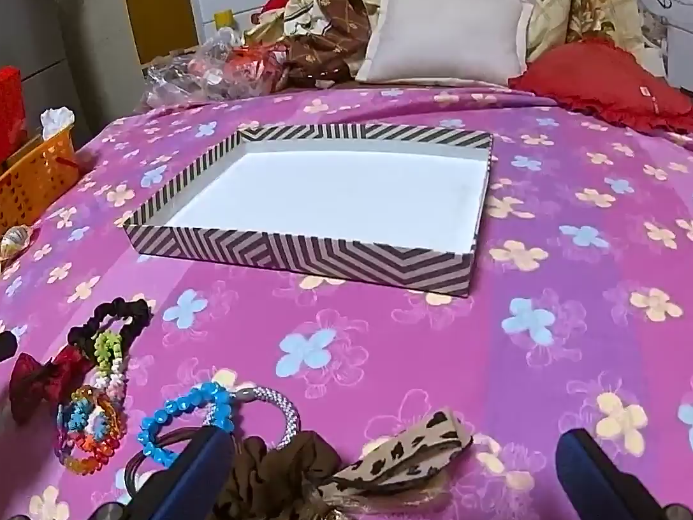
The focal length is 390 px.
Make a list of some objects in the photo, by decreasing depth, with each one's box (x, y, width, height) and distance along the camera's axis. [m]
1. black scrunchie: [67, 297, 83, 65], 0.262 m
2. silver braided bracelet: [206, 384, 95, 65], 0.215 m
3. blue beaded bracelet: [138, 382, 97, 86], 0.209 m
4. colorful beaded bracelet: [55, 385, 69, 90], 0.199 m

